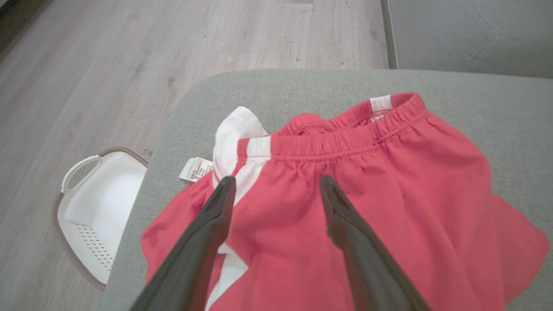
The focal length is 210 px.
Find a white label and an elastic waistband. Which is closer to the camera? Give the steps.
White label: pixel (196, 168), depth ≈ 24.1 cm
Elastic waistband: pixel (337, 145), depth ≈ 19.2 cm
Comparison: 19.2 < 24.1
Closer: elastic waistband
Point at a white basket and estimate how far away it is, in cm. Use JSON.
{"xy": [99, 207], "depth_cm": 53.9}
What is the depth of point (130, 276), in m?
0.213
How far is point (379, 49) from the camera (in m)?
0.801
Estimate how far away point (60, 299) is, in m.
0.557
